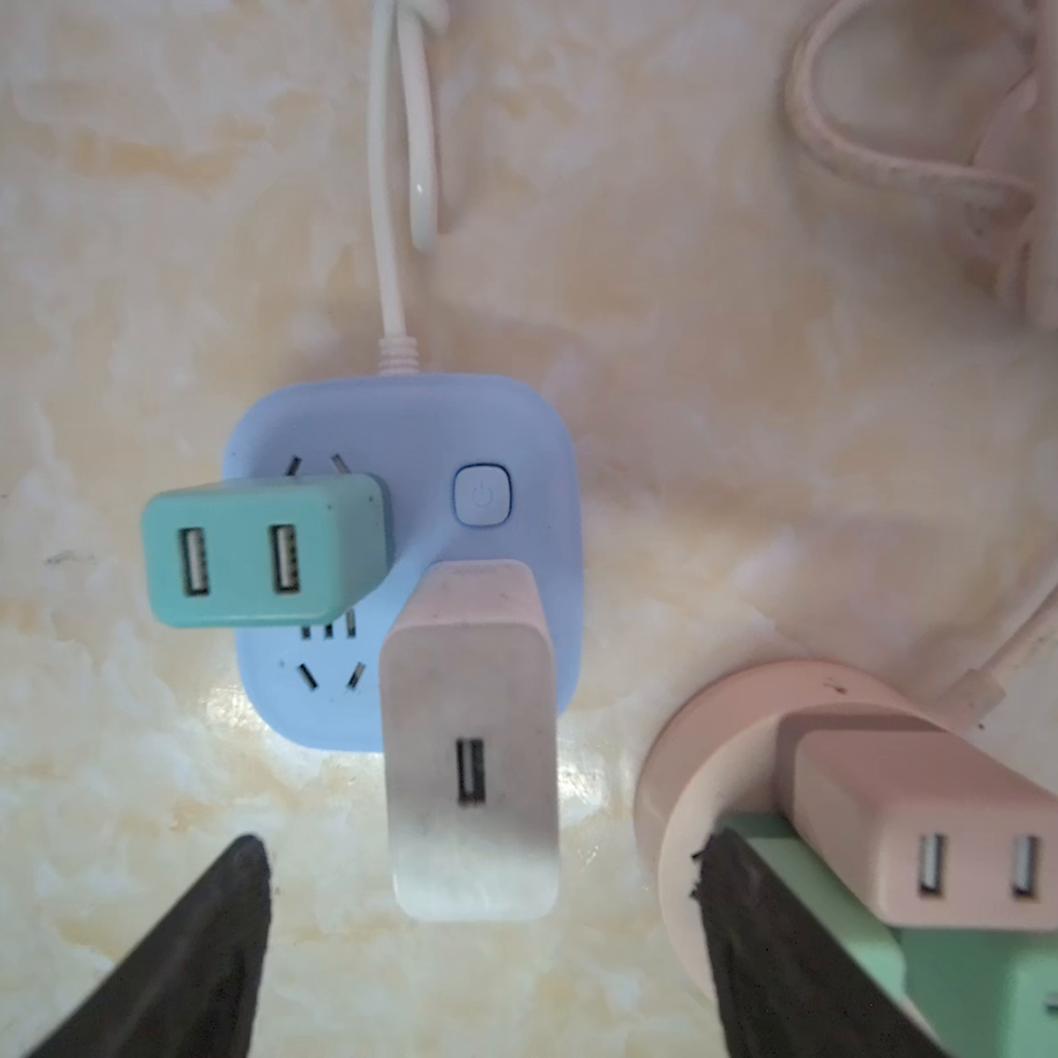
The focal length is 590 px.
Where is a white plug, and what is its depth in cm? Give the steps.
Pixel: (469, 651)
Edge pixels: (384, 743), (555, 738)
Size in pixels = √((555 - 384)² + (743 - 738)²) = 171 px
Actual size ≈ 3.1 cm
Depth = focal length × actual size / size in pixels = 590 × 3.1 / 171 = 10.7 cm
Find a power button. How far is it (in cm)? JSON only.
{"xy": [480, 482], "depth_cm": 15.6}
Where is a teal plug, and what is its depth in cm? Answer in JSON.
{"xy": [264, 553], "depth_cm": 11.3}
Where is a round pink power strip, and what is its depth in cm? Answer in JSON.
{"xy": [710, 765], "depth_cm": 16.7}
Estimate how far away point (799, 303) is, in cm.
17.6
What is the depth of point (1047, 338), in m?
0.174
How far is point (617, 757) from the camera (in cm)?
19.8
